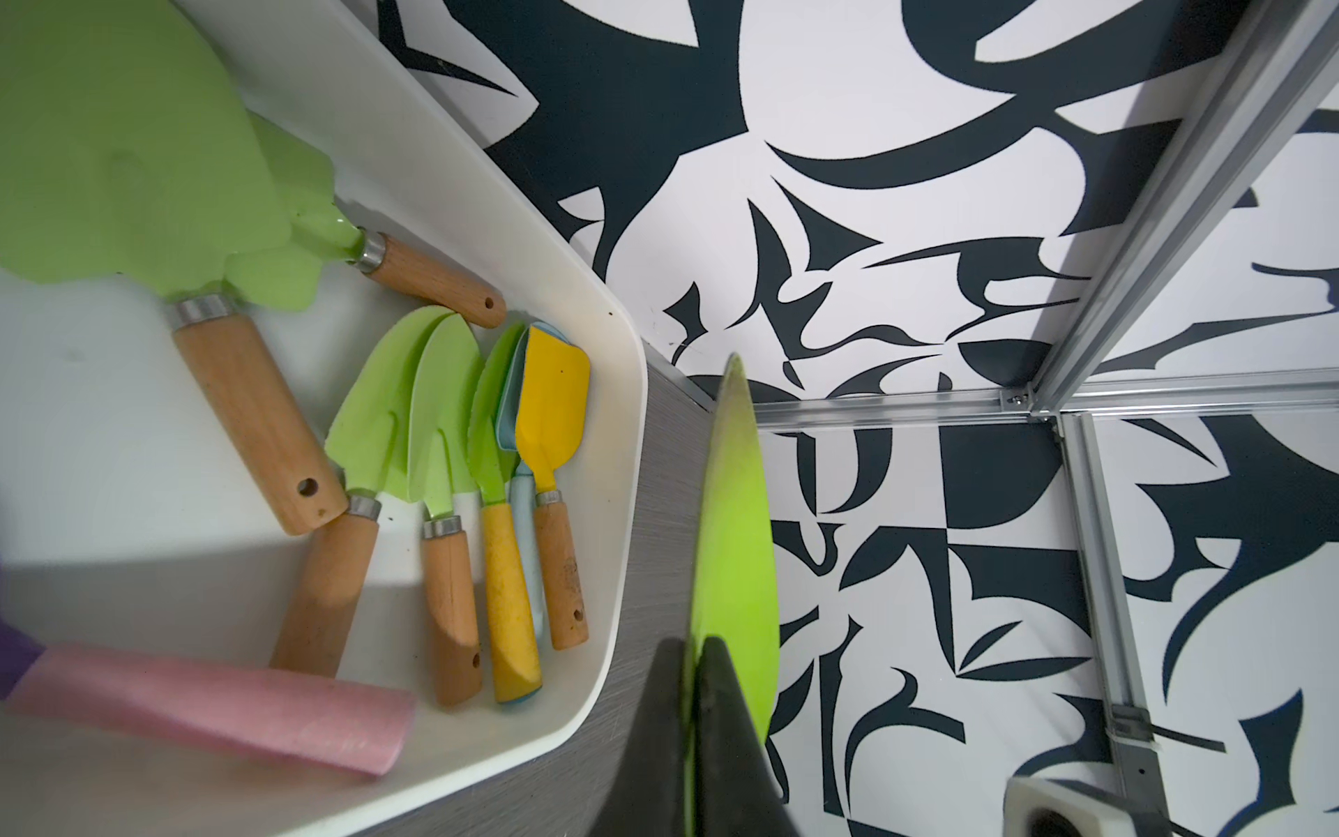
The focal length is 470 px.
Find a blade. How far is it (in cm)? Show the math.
Position in the image: (369, 431)
Opposite edges: (368, 491), (397, 323)
Apparent span = √((397 - 368)² + (491 - 323)²) = 170 px
Real span ≈ 7.4 cm
Depth = focal length × real span / apparent span = 470 × 7.4 / 170 = 20.5 cm
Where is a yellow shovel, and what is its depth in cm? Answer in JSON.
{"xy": [551, 416], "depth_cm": 30.8}
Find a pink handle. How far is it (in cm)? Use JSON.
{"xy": [272, 713], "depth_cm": 15.0}
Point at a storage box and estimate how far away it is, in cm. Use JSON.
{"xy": [150, 559], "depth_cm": 15.9}
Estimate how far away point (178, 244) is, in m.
0.156
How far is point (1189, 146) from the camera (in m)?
0.248
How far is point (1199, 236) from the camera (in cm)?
28.2
